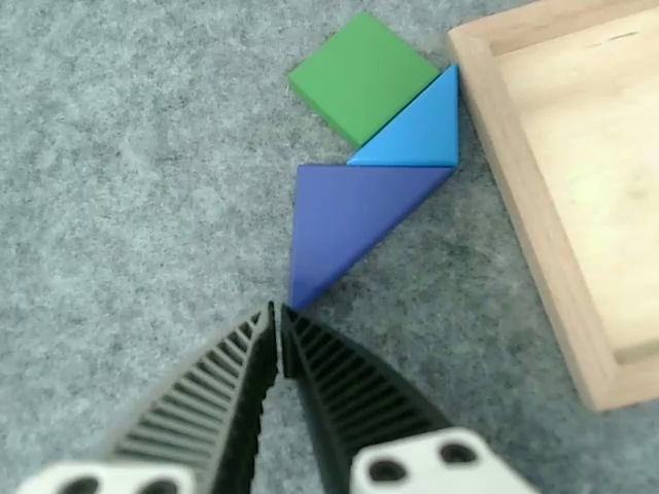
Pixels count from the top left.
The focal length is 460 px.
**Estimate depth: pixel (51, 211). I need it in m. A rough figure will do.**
0.16

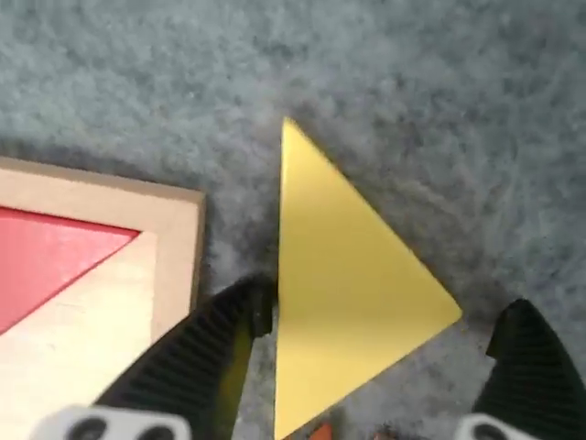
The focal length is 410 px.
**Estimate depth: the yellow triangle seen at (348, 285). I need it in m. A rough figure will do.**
0.11

